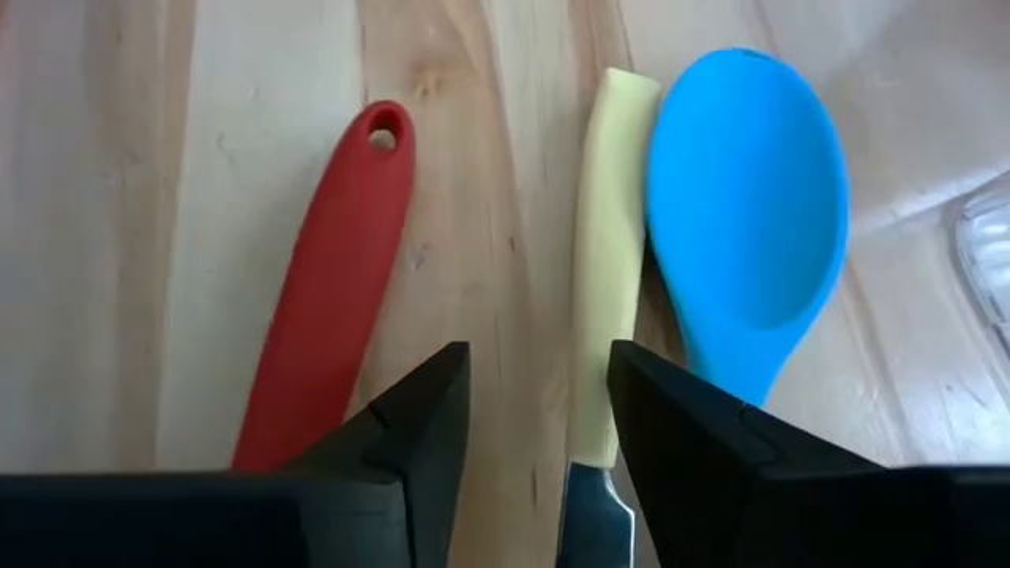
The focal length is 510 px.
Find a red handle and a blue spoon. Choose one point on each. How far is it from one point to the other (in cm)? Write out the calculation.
Red handle: pixel (352, 227), depth ≈ 12.1 cm
Blue spoon: pixel (748, 182), depth ≈ 14.0 cm
Offset in the image plane ≈ 10.4 cm
Depth offset = 14.0 - 12.1 = 1.9 cm
Total distance = √(offset in the image plane² + depth offset²) = √(10.4² + 1.9²) = 10.6 cm
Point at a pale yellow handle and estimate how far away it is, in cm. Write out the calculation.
Location: (611, 188)
Opposite edges: (575, 265), (640, 271)
Apparent size = √((640 - 575)² + (271 - 265)²) = 65 px
Actual size ≈ 1.6 cm
Depth = focal length · actual size / apparent size = 510 · 1.6 / 65 = 12.6 cm
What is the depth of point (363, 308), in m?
0.12
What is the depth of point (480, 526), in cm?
11.5
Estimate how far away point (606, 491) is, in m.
0.11
